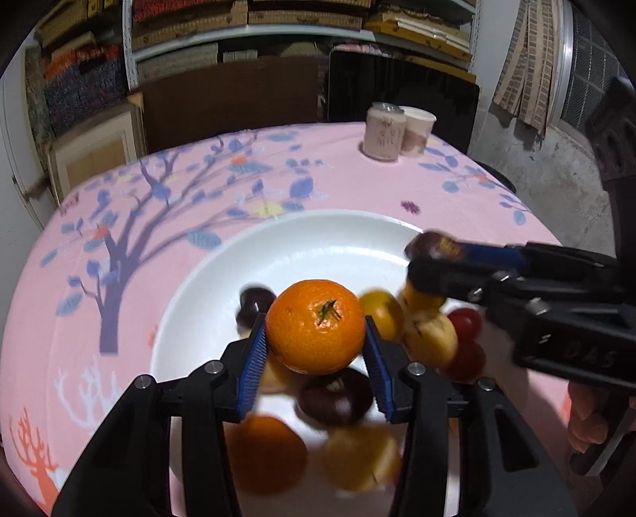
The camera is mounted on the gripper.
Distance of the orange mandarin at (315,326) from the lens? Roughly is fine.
approximately 9cm
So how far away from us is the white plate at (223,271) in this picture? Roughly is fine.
approximately 17cm
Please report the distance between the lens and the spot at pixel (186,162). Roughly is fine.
approximately 34cm
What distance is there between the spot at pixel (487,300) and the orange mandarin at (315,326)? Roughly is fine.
approximately 7cm
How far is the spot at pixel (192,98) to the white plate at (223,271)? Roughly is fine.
approximately 109cm
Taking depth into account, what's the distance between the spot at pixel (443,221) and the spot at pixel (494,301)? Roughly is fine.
approximately 23cm
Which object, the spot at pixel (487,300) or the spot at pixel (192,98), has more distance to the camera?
the spot at pixel (192,98)
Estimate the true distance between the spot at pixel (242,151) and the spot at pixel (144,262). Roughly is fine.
approximately 25cm
